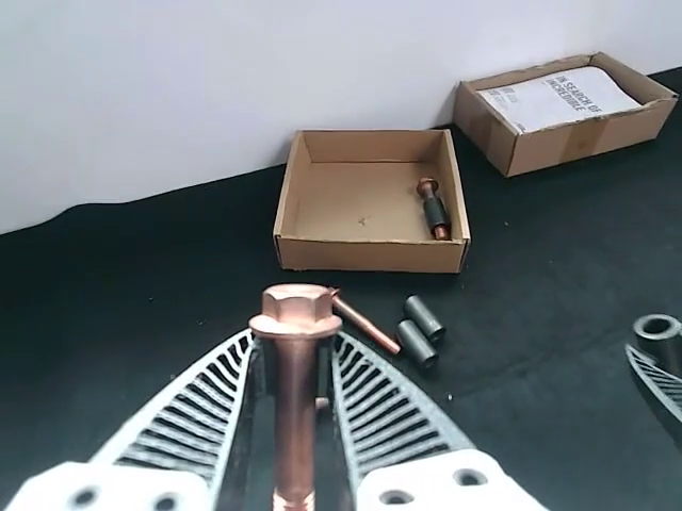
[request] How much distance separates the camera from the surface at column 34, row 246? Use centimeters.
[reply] About 42.6 centimeters from the camera.
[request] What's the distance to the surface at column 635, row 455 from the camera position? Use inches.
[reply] That's 12.1 inches.
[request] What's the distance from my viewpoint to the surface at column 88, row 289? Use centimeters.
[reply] Close to 39.2 centimeters.
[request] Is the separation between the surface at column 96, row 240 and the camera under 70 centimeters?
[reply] Yes.
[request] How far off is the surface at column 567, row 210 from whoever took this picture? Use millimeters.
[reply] About 463 millimeters from the camera.
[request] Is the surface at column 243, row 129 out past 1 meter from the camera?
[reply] No.
